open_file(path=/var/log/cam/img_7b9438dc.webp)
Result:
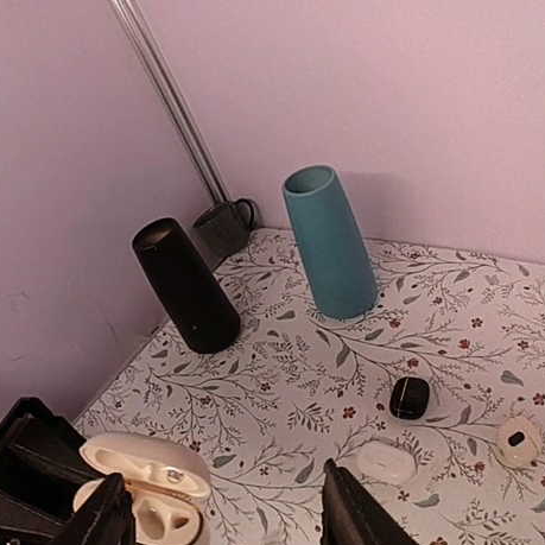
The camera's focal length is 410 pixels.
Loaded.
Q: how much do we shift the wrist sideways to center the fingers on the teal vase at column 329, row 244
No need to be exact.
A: 14cm to the right
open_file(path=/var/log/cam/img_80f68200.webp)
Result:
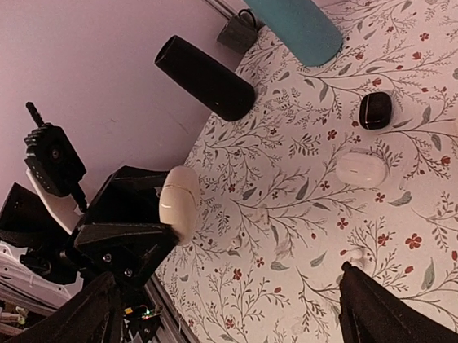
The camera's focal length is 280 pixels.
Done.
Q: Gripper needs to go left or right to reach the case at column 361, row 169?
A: right
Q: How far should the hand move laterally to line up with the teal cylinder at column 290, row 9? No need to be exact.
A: 10cm to the right
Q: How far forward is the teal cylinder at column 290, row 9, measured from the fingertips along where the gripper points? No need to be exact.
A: 38cm
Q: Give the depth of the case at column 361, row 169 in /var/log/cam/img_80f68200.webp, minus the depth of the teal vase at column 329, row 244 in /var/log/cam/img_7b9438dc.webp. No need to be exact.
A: -20cm
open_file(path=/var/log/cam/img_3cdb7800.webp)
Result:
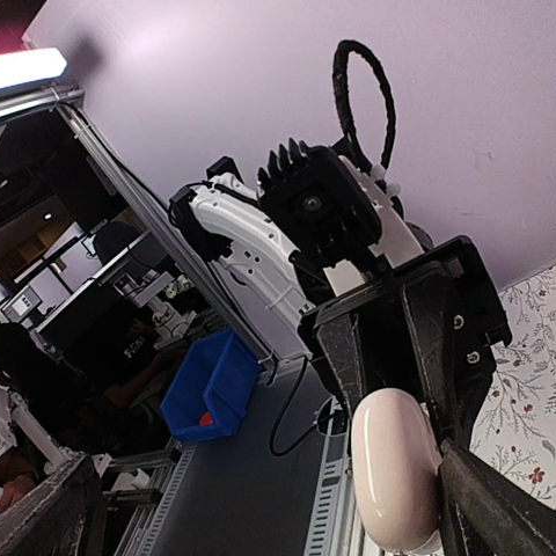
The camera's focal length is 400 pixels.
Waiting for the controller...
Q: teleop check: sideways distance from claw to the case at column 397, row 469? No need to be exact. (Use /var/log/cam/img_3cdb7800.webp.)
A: 3cm to the right
